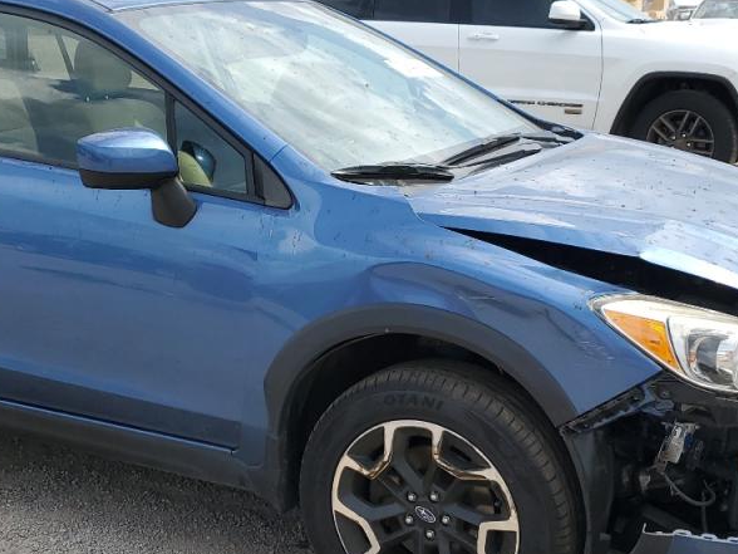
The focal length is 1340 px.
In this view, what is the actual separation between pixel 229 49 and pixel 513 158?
923 mm

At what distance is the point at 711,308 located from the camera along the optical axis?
3.24 meters

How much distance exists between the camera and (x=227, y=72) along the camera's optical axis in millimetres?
3877

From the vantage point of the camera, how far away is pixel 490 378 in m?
3.27

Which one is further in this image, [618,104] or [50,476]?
[618,104]

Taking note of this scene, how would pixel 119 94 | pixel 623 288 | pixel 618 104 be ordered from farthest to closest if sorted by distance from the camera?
pixel 618 104
pixel 119 94
pixel 623 288

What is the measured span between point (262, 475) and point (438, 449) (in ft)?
1.87

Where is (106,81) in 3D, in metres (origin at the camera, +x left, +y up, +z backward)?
(0.76, 0.57, -3.85)

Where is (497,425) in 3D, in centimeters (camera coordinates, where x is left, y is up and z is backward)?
(-30, -35, -318)

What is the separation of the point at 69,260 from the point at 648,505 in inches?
67.5

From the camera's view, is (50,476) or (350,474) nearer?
(350,474)

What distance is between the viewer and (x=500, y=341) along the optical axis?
10.4ft

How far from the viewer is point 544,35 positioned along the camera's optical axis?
10914mm

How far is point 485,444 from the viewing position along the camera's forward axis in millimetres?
3191

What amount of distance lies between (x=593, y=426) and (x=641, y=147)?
1730 millimetres

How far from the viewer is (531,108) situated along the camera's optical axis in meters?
11.0

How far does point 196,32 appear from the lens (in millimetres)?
4037

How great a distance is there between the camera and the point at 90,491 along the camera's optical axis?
14.5 ft

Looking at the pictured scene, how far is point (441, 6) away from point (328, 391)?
8.23 m

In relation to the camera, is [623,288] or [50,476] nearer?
[623,288]

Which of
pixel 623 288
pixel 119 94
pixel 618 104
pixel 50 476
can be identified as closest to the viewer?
pixel 623 288

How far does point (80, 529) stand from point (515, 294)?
173 cm

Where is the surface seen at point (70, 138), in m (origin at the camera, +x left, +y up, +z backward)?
(0.87, 0.40, -3.87)
